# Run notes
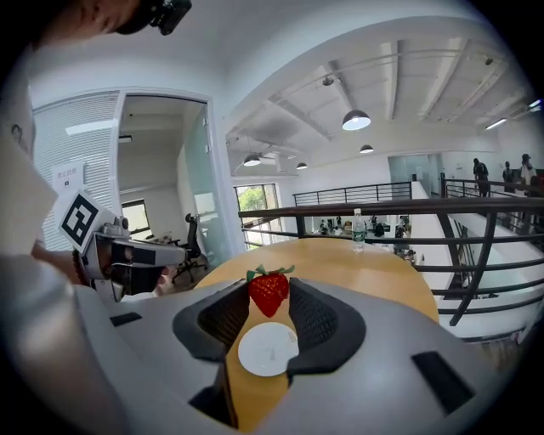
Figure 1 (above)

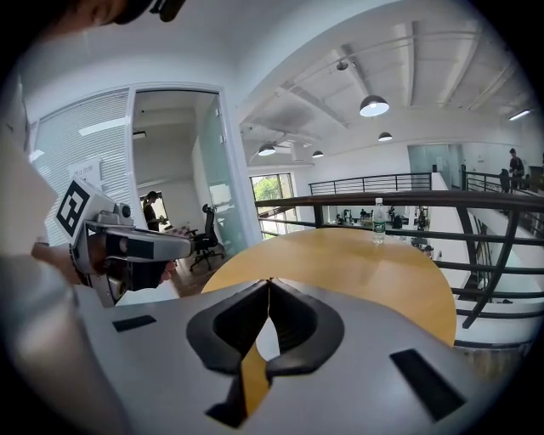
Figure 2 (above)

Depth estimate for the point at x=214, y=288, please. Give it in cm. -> 48 cm
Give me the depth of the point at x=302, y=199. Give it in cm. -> 105 cm
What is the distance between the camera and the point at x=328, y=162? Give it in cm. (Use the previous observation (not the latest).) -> 554 cm
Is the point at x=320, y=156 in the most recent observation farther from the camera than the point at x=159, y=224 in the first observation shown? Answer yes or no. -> yes
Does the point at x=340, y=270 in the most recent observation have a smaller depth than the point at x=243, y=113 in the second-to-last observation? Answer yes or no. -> yes
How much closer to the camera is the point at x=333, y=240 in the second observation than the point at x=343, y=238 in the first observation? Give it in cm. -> 11 cm
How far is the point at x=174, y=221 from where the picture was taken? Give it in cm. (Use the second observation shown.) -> 322 cm
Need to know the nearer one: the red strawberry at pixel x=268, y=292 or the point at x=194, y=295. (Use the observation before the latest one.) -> the point at x=194, y=295
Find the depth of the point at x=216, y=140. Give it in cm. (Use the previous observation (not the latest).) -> 123 cm
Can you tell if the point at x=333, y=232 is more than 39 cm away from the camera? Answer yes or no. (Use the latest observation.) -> yes
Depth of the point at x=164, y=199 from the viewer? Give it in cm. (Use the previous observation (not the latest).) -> 294 cm
